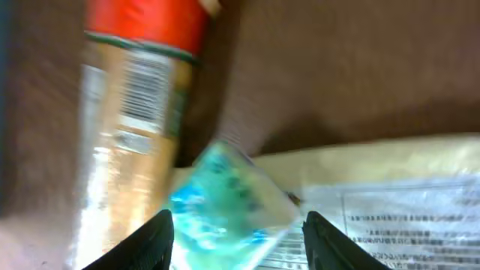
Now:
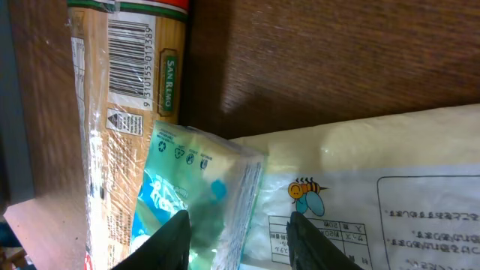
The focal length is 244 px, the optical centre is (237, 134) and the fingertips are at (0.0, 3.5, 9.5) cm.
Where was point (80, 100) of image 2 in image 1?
[89, 121]
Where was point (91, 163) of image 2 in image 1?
[89, 179]
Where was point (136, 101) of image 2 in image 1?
[145, 124]
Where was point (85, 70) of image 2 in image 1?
[102, 95]
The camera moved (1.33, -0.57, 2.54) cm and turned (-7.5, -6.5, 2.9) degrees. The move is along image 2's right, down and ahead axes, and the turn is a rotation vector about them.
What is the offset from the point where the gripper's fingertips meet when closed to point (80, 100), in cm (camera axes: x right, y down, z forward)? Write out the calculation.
Match in image 1: (89, 121)
Lens distortion: small
Without the rotation = (89, 121) rotated by (7.5, 6.5, -2.9) degrees = (122, 97)
Shift in x = 122 - 80 = 42 px
Pixels from centre = 122 - 237 = -115 px
Depth = (focal length · move right - pixels from centre · move ahead) / shift = (244 · 1.33 - (-115) · 2.54) / 42 = (324.52 - (-292.1)) / 42 = 616.62 / 42 = 14.7 cm
Right of the camera = (x - centre x) · depth / focal length = (80 - 237) · 14.7 / 244 = -9.5 cm
Down from the camera = (y - centre y) · depth / focal length = (100 - 134) · 14.7 / 244 = -2.0 cm
Offset = (right, down, depth) - fingertips = (-9.5, -2.0, 14.7) - (0.0, 3.5, 9.5) = (-9.5, -5.5, 5.2) cm
Is that point where the fingertips would close? no
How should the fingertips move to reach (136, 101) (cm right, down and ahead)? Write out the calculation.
Match in image 1: (145, 124)
Lens distortion: small
Without the rotation = (145, 124) rotated by (7.5, 6.5, -2.9) degrees = (173, 96)
Shift in x = 173 - 136 = 37 px
Pixels from centre = 173 - 237 = -64 px
Depth = (focal length · move right - pixels from centre · move ahead) / shift = (244 · 1.33 - (-64) · 2.54) / 37 = (324.52 - (-162.56)) / 37 = 487.08 / 37 = 13.2 cm
Right of the camera = (x - centre x) · depth / focal length = (136 - 237) · 13.2 / 244 = -5.5 cm
Down from the camera = (y - centre y) · depth / focal length = (101 - 134) · 13.2 / 244 = -1.8 cm
Offset = (right, down, depth) - fingertips = (-5.5, -1.8, 13.2) - (0.0, 3.5, 9.5) = (-5.5, -5.3, 3.7) cm
Is that point where the fingertips would close? no
